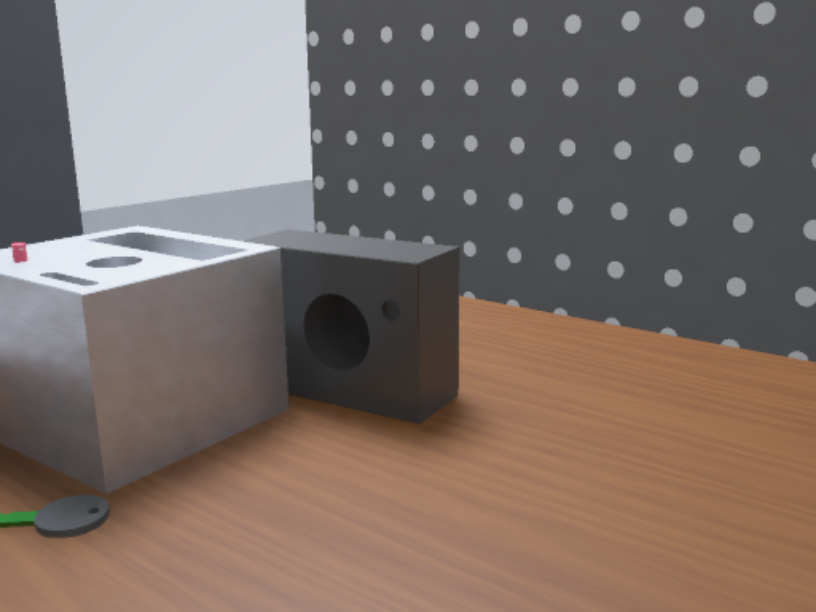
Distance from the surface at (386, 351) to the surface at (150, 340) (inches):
3.9
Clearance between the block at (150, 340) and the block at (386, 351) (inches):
0.4
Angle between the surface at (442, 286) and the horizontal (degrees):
90
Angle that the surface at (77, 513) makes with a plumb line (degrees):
90
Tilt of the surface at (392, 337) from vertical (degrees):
0
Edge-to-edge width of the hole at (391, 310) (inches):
0.4
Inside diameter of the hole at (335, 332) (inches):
1.4
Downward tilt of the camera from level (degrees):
16
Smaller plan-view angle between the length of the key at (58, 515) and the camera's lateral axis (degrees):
14
